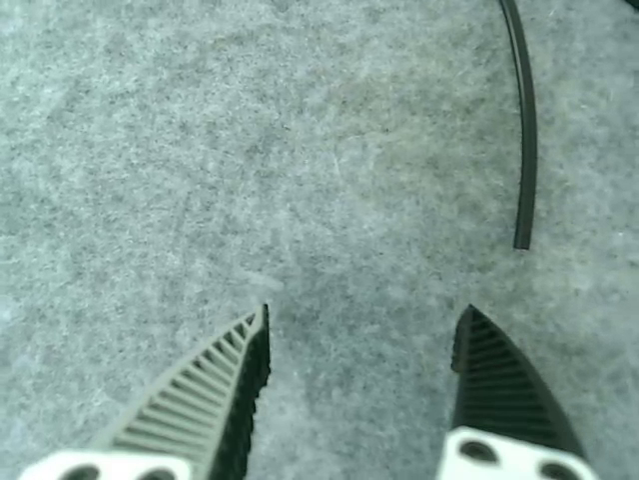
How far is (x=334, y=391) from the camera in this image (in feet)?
0.506

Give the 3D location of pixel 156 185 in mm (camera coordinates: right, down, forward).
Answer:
(-59, -20, 165)

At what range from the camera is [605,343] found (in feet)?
0.515

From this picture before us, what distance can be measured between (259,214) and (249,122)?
0.035 metres

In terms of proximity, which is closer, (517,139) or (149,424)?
(149,424)

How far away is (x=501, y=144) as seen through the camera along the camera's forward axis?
16.7 cm

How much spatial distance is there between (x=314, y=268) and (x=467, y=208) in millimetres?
60

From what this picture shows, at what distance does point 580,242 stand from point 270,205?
11.2 cm

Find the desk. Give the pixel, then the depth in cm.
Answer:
(201, 150), 16.6 cm

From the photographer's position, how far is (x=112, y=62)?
0.172 m

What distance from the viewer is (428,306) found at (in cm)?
15.9

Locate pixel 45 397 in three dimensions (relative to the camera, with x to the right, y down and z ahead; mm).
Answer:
(-93, 54, 154)

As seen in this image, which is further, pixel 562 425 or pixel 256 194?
pixel 256 194

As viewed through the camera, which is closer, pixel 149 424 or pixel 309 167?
pixel 149 424

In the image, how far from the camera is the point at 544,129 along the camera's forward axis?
16.8 cm

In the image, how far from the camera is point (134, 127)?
16.8cm

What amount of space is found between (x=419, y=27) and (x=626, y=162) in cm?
9.1

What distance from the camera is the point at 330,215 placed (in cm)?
16.3
